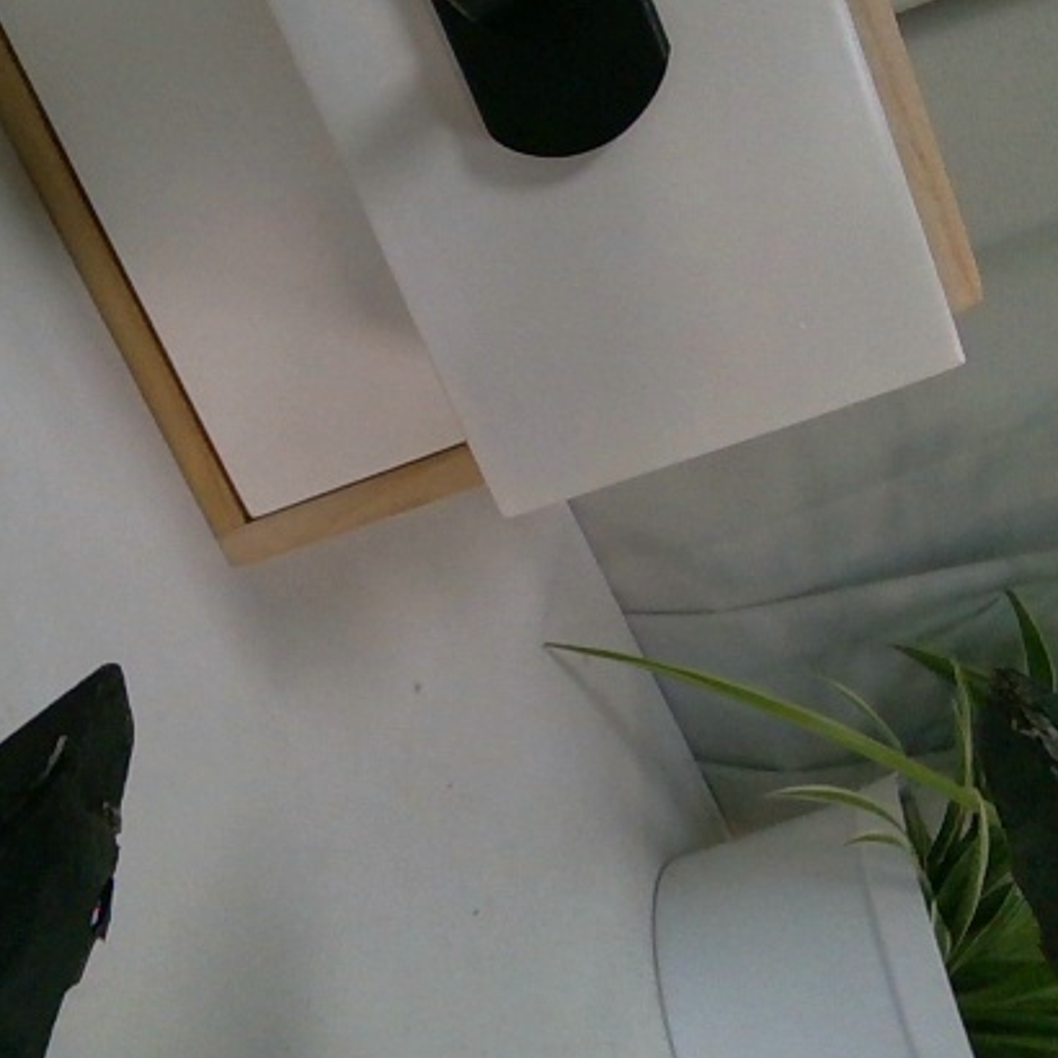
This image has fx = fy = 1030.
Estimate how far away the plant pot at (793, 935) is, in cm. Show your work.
True size ≈ 13.1 cm
Edges: (656, 939), (932, 939)
Size in pixels = 932 - 656 = 276 px
Distance from the camera = focal length × true size / size in pixels = 1030 × 13.1 / 276 = 48.9 cm
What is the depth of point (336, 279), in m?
0.263
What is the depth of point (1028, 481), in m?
0.541
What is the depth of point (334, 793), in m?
0.312
